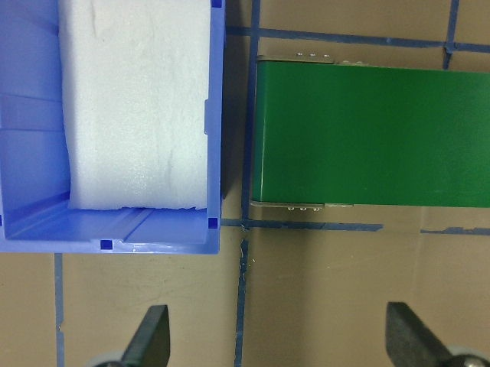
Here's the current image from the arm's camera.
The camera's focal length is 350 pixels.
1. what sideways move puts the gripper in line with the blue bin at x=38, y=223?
Left by 22.6 centimeters
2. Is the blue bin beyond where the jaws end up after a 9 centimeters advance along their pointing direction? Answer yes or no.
Yes
